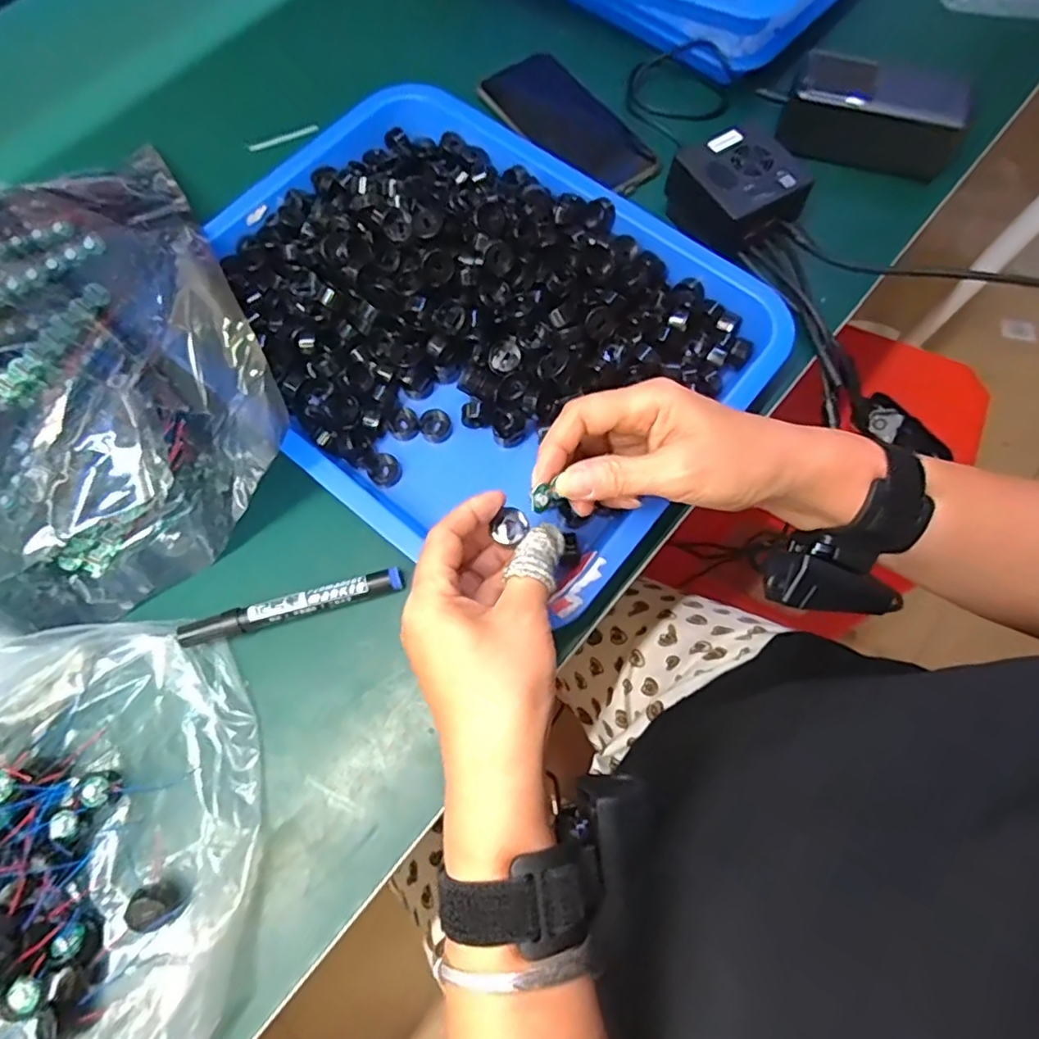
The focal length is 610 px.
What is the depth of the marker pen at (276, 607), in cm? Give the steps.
Opposite edges: (176, 639), (403, 577)
True span across the line of sight ≈ 14.4 cm
Span in pixels = √((403 − 176)² + (639 − 577)²) = 235 px
Depth = focal length × true span ÷ span in pixels = 610 × 14.4 ÷ 235 = 37.4 cm
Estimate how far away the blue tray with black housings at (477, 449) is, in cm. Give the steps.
Opposite edges: (261, 178), (668, 506)
True span across the line of sight ≈ 36.2 cm
Span in pixels = √((668 − 261)² + (506 − 178)²) = 523 px
Depth = focal length × true span ÷ span in pixels = 610 × 36.2 ÷ 523 = 42.2 cm
